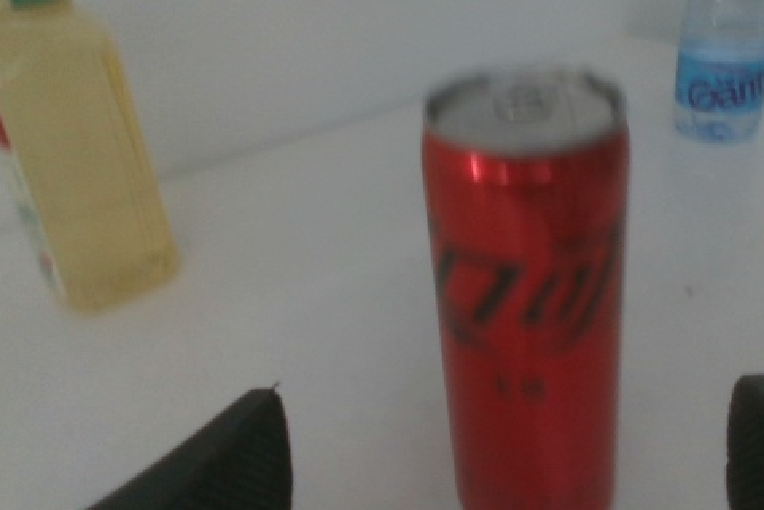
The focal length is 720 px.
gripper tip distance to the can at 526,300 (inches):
2.8
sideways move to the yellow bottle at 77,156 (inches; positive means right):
-7.5
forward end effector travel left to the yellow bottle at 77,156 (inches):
8.9
